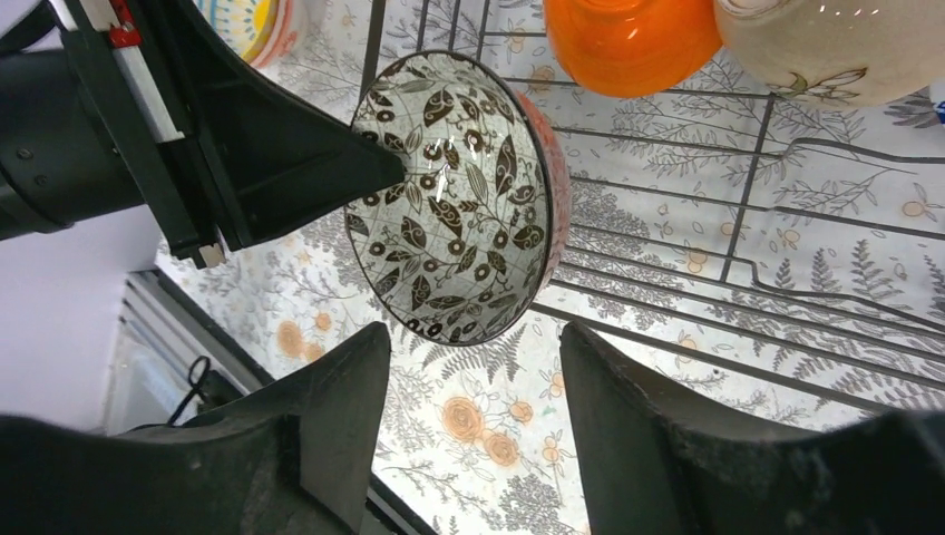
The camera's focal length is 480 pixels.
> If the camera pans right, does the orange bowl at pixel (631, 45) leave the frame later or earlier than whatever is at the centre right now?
Later.
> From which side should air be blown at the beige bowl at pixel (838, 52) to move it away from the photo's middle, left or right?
Left.
